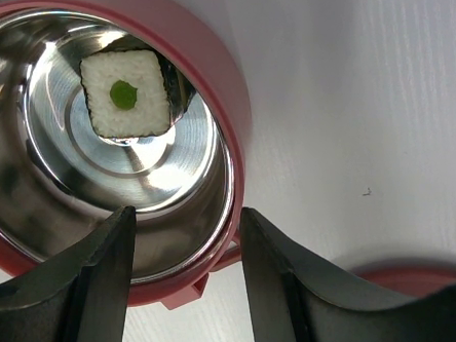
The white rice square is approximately four centimetres in width.
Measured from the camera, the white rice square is eighteen centimetres away.
